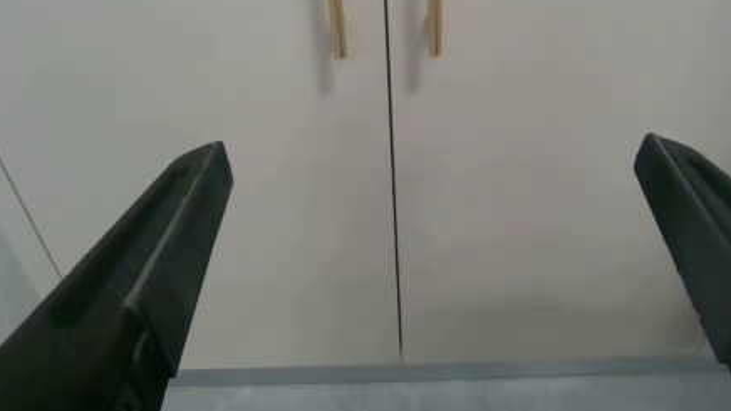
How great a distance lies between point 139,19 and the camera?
1.524ft

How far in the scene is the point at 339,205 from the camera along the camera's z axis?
57.7 centimetres

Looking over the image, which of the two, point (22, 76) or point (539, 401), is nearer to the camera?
point (22, 76)

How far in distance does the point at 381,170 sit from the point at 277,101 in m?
0.122

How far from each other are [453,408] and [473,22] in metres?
0.571

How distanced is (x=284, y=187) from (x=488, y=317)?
1.004 ft

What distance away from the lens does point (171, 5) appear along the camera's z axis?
1.497 feet

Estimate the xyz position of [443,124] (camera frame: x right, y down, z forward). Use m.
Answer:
(0.074, -0.077, 0.516)

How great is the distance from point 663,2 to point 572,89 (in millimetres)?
102

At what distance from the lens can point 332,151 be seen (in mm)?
538

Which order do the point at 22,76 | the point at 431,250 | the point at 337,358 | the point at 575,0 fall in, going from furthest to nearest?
the point at 337,358
the point at 431,250
the point at 22,76
the point at 575,0

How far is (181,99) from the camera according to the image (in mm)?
509

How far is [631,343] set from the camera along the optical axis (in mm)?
701

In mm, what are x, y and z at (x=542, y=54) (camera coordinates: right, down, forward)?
(156, -133, 470)

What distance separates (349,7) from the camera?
45.1cm

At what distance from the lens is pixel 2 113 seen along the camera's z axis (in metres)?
0.524

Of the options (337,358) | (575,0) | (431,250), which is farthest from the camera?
(337,358)

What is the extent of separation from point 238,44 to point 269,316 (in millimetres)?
345

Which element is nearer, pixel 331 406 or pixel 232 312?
pixel 232 312

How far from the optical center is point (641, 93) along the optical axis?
0.489 metres

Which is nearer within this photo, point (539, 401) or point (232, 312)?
point (232, 312)

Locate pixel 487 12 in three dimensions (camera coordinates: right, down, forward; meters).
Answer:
(0.102, -0.162, 0.450)

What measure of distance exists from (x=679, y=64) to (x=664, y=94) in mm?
30
